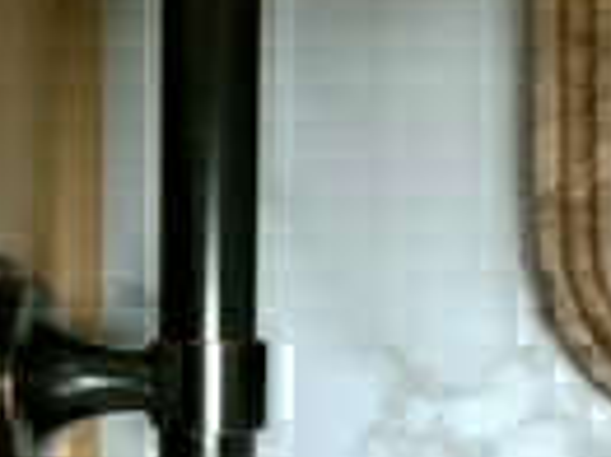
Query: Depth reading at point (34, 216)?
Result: 33.8 cm
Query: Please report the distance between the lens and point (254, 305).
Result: 30.0 cm
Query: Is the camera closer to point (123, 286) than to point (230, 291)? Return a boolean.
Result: false
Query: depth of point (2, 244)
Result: 30.9 cm
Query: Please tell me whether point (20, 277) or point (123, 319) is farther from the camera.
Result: point (123, 319)
